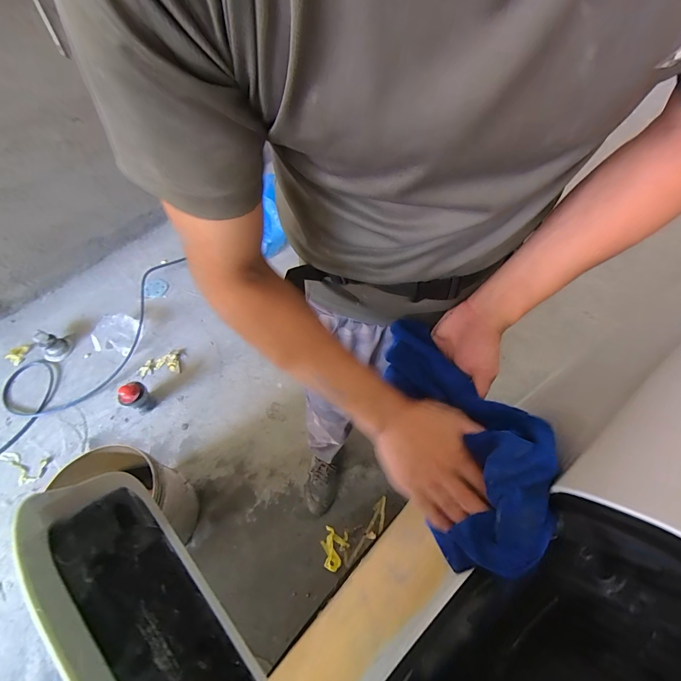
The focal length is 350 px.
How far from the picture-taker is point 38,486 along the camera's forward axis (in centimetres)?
114.1

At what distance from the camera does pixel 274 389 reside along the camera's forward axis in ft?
4.399

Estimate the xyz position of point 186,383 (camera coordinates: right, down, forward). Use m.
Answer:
(-0.631, 0.180, 1.385)

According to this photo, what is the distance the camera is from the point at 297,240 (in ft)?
1.500

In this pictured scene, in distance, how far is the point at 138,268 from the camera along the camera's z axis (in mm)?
1848

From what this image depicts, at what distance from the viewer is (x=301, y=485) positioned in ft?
3.781

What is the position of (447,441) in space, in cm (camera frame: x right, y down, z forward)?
(11.6, 11.3, 39.0)

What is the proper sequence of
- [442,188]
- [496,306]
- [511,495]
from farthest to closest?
1. [496,306]
2. [511,495]
3. [442,188]

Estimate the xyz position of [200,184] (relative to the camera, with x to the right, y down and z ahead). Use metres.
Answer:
(-0.101, -0.110, 0.252)

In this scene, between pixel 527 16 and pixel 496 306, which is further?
pixel 496 306

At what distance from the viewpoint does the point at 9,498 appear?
1069mm

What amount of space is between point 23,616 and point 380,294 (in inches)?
55.61

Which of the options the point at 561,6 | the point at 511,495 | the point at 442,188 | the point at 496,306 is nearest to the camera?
the point at 561,6

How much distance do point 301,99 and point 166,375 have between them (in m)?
1.420

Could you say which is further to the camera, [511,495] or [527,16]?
[511,495]

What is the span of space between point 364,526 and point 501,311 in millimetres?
937

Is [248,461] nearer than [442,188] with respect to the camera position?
No

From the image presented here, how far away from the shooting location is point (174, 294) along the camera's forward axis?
65.35 inches

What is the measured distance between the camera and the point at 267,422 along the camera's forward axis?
1307mm

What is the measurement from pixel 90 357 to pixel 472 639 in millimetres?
1671

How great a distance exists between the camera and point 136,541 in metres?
0.170

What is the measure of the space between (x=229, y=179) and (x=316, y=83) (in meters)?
0.090

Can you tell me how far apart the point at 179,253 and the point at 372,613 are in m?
2.008
